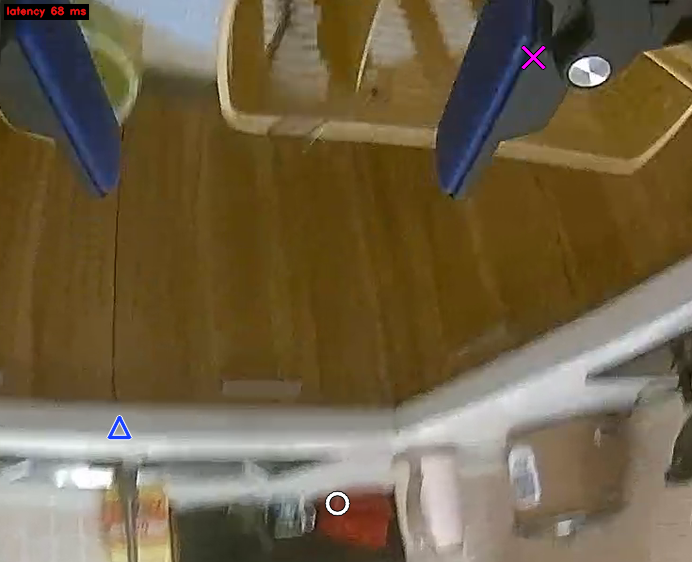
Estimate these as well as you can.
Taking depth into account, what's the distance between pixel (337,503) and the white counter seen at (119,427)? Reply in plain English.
Approximately 87.7 centimetres.

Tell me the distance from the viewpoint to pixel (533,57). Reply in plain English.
That's 7.8 centimetres.

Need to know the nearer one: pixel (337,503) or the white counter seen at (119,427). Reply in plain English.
The white counter seen at (119,427) is closer to the camera.

